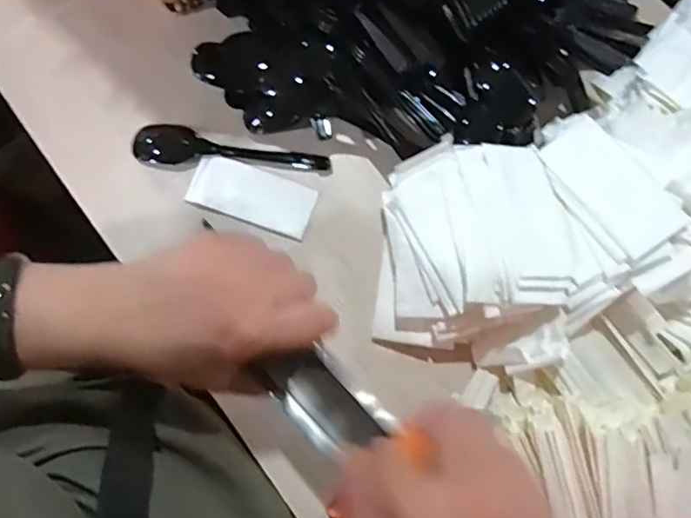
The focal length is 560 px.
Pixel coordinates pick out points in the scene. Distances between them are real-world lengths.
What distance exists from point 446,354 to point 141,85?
317 millimetres

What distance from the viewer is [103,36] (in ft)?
1.48

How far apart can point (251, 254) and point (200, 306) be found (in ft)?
0.13

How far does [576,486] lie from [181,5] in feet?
1.51

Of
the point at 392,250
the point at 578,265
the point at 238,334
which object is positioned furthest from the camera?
the point at 392,250

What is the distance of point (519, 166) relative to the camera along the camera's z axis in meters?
0.39

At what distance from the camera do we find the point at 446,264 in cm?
38.3

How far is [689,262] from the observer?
14.12 inches

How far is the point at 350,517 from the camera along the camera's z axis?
27.3 cm

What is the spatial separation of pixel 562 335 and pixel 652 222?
0.09 meters

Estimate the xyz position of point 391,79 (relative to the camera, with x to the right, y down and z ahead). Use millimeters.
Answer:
(34, -135, 418)

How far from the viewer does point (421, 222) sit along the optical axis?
39.6cm

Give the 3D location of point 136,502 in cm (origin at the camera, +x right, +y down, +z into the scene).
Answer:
(-11.2, 13.0, 30.8)

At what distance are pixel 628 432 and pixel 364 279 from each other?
0.21 m

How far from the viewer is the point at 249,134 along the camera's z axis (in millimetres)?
450

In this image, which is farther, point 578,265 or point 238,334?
point 578,265

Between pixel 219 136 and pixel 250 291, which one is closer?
pixel 250 291

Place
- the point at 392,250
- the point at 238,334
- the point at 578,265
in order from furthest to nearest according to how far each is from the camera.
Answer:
the point at 392,250 → the point at 578,265 → the point at 238,334

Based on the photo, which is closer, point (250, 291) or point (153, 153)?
point (250, 291)

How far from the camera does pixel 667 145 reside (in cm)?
38.0

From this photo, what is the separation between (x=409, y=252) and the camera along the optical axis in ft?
1.32

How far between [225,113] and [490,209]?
0.22 metres

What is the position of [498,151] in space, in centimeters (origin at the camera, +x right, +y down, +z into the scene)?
(10.7, -7.6, 39.3)
